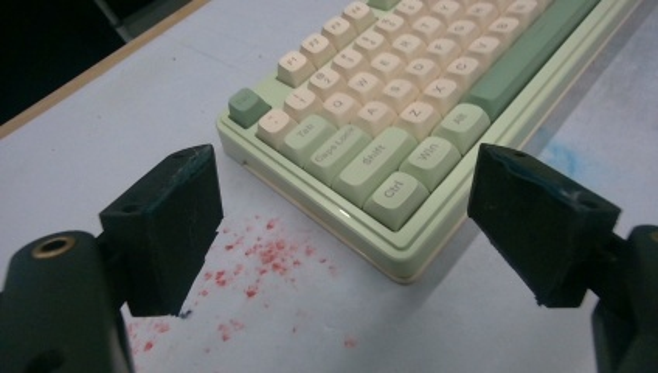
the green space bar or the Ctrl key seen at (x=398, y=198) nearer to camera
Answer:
Ctrl key
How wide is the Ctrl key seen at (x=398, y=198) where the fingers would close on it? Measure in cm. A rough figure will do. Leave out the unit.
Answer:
2
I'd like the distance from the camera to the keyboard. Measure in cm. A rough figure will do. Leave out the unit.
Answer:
17
